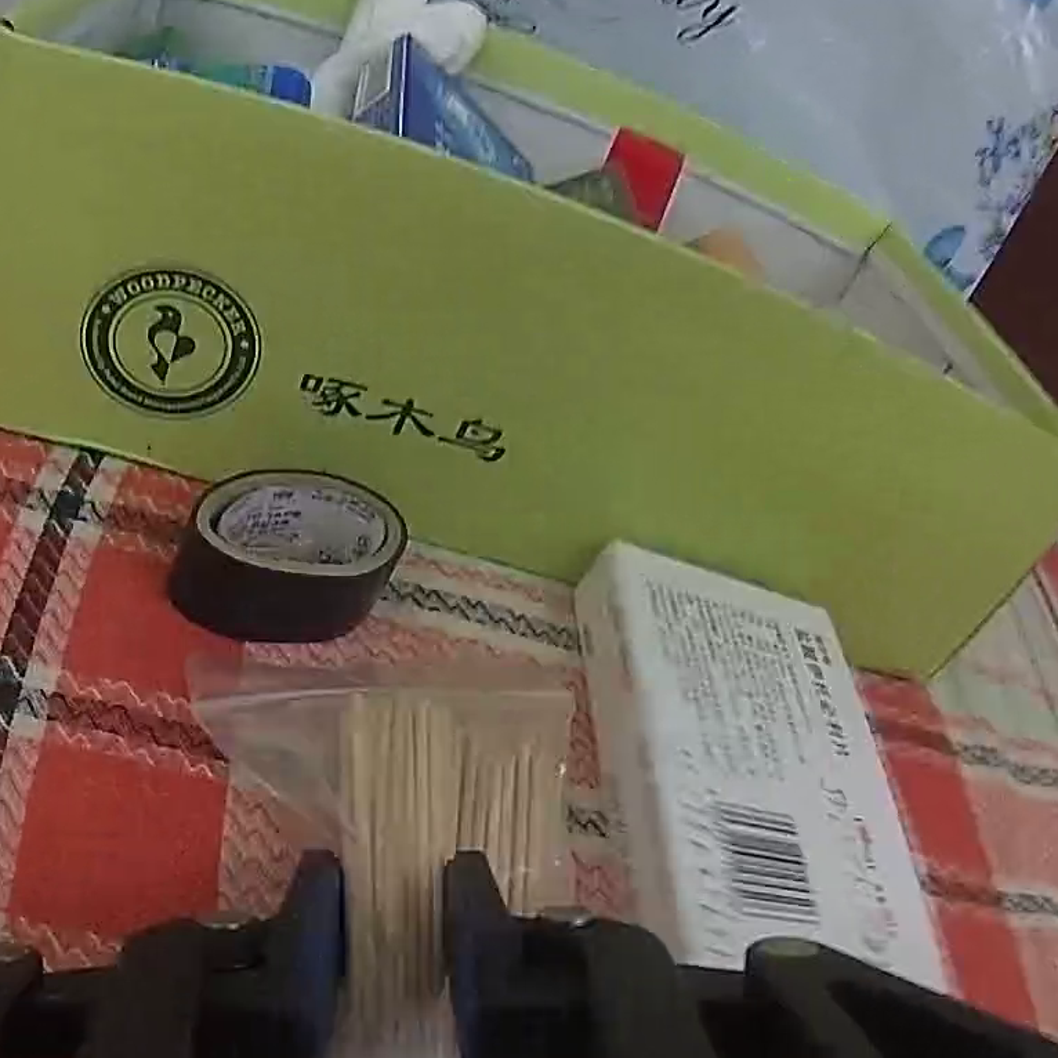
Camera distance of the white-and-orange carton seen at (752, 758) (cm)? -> 18.4 cm
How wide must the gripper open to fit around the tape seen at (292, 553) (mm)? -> 40 mm
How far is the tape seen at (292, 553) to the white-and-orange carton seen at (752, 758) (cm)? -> 9.5 cm
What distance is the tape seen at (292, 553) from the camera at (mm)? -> 191 mm
